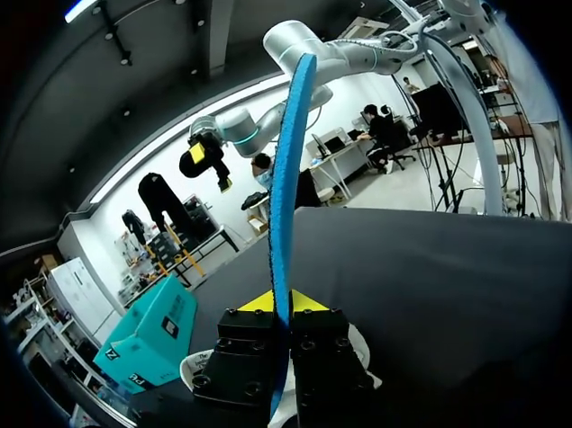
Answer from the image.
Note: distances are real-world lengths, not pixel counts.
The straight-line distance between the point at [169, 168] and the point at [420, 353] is 3.521 metres.
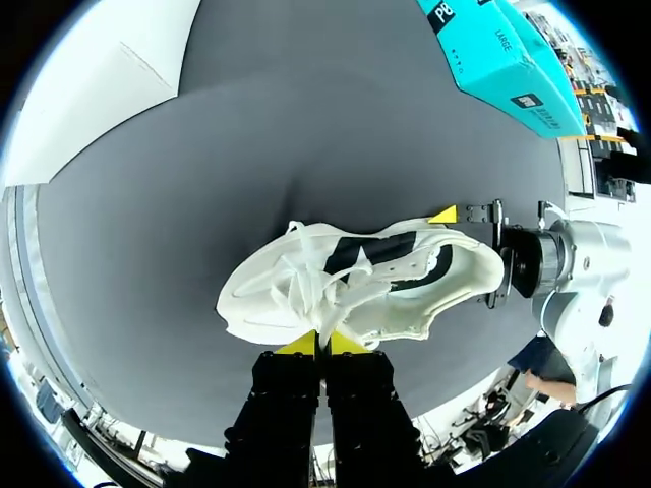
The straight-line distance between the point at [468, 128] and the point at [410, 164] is 0.143 metres.
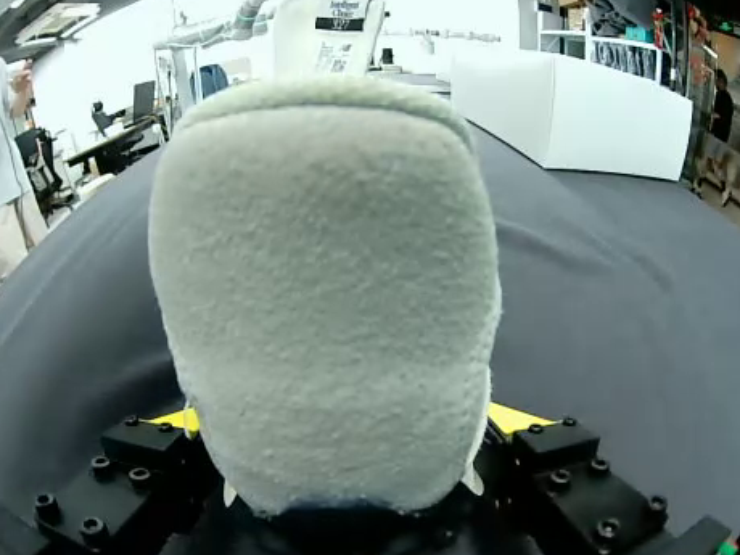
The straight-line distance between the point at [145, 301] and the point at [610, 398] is 0.270 metres.
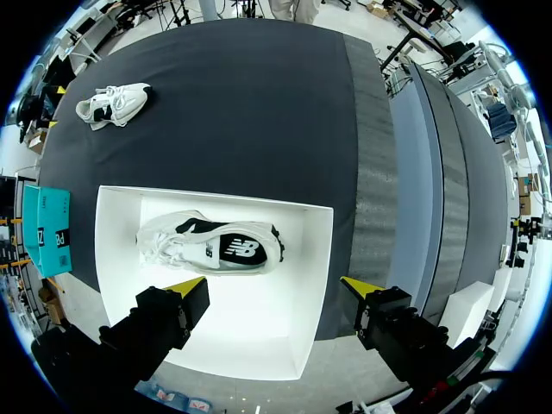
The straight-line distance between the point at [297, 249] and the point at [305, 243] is 0.032 metres.
